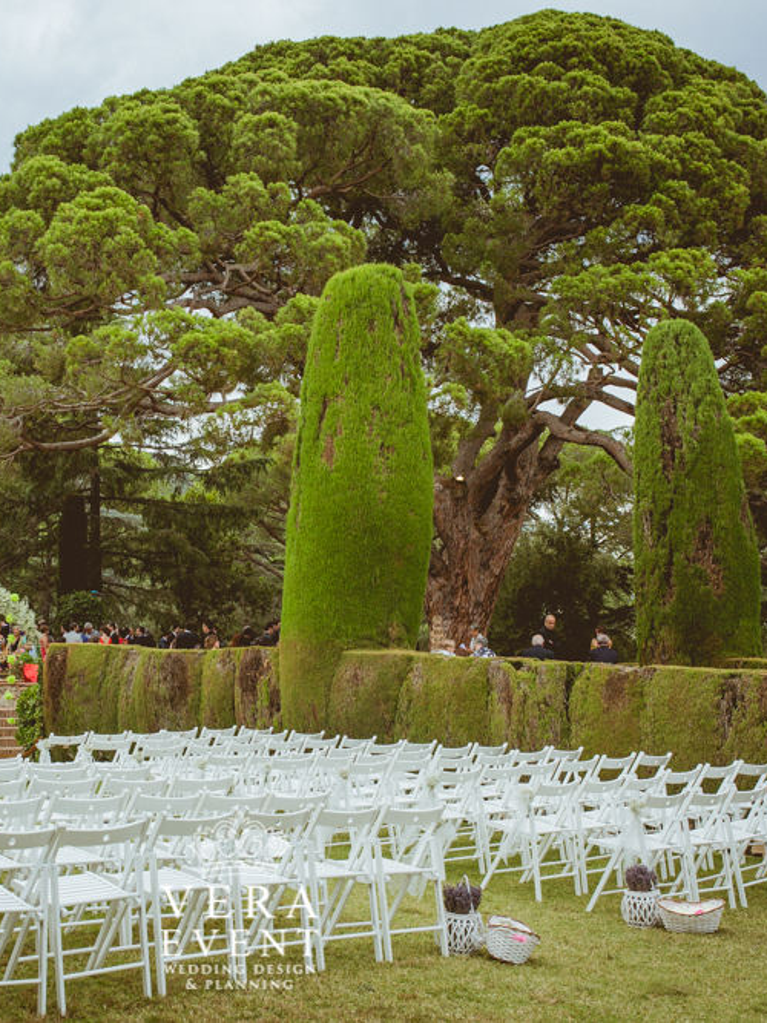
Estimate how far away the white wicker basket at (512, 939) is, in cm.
434.0
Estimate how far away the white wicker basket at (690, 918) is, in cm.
491.8
